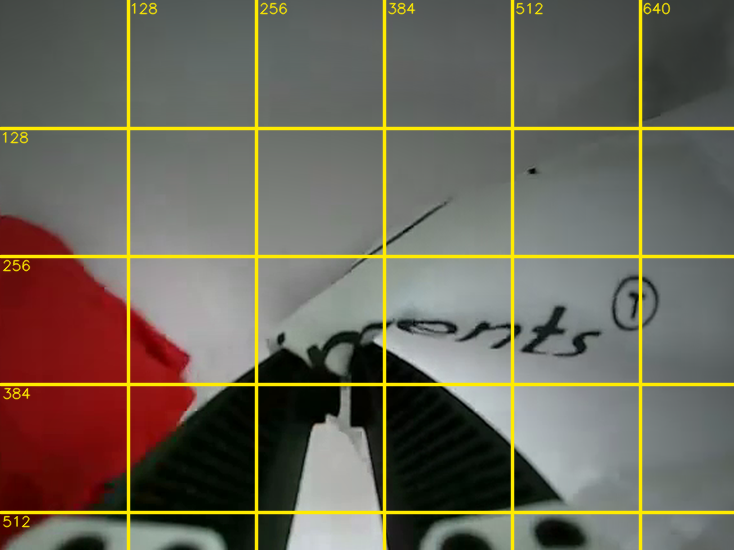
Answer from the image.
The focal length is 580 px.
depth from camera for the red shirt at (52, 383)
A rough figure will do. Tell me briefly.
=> Maybe 8 inches.
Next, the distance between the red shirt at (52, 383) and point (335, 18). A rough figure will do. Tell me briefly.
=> Just about 7 inches.
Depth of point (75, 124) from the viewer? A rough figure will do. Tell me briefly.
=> Close to 10 inches.
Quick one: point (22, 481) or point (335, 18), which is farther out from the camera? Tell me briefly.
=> Point (335, 18) is the farther one.
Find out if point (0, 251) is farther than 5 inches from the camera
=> Yes
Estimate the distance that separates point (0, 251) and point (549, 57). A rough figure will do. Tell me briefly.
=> It comes to 9 inches.
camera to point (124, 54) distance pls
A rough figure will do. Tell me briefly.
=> Maybe 9 inches.
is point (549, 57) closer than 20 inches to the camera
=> Yes
